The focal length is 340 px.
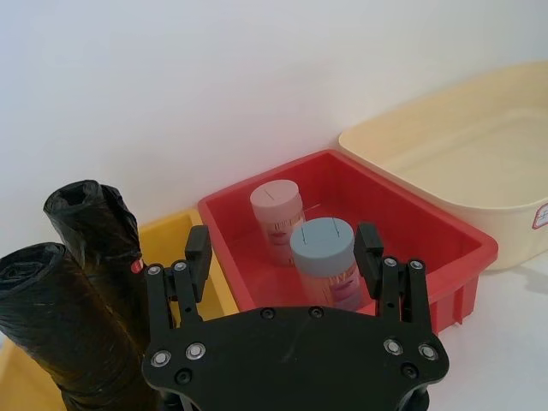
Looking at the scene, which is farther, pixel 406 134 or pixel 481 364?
pixel 406 134

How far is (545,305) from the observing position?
0.901ft

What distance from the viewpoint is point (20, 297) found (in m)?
0.158

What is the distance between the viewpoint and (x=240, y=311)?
0.247 metres

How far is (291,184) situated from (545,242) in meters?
0.240

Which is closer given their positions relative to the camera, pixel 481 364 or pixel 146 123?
pixel 481 364

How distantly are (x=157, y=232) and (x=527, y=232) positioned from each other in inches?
14.06

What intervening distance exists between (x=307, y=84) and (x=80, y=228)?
297 mm

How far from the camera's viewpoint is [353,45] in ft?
1.350

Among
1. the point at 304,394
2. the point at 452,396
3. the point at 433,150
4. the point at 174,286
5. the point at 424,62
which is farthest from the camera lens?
the point at 433,150

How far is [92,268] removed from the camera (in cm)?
25.3

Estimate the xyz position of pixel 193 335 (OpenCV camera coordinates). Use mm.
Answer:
(-27, 43, 111)

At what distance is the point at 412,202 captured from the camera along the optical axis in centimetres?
30.1

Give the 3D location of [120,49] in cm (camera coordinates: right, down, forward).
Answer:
(-14.2, -14.6, 31.0)

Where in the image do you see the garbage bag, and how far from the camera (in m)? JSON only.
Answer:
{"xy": [42, 329], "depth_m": 0.169}

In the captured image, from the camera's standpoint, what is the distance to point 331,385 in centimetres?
9.6

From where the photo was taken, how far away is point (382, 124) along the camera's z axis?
47.5cm

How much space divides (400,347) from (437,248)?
0.206 metres
